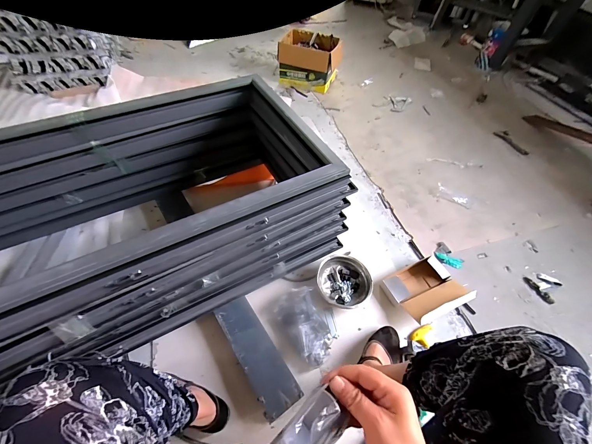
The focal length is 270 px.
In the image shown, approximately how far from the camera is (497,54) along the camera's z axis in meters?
1.93

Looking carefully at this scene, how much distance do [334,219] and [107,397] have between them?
2.173 ft

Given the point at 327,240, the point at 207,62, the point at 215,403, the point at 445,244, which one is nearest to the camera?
the point at 215,403

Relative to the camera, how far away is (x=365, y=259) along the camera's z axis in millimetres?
1044

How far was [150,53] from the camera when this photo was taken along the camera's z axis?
1891 millimetres

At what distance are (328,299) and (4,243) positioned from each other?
3.498 ft

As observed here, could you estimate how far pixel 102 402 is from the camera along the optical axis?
31.7 centimetres

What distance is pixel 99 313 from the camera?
528 millimetres

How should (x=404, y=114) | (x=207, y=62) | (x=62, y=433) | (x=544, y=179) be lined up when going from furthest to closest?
(x=207, y=62), (x=404, y=114), (x=544, y=179), (x=62, y=433)

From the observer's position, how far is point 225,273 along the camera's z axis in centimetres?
68.6

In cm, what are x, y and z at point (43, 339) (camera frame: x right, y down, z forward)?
(-47.7, 22.2, 50.2)

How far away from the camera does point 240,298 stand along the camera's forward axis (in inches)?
31.52

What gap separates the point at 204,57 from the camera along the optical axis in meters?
1.92

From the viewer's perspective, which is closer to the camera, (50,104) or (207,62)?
(50,104)

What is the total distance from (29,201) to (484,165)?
6.250 ft

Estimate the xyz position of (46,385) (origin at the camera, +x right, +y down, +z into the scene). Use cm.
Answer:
(-27.7, 18.2, 29.5)

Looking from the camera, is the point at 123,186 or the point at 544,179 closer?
the point at 123,186

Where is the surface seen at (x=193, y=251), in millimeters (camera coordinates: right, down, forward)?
(-211, 61, 548)

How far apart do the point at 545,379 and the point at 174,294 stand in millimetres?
692

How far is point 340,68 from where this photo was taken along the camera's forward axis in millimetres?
1818

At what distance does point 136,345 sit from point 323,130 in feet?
4.21

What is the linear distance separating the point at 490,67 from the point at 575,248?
1.61 meters
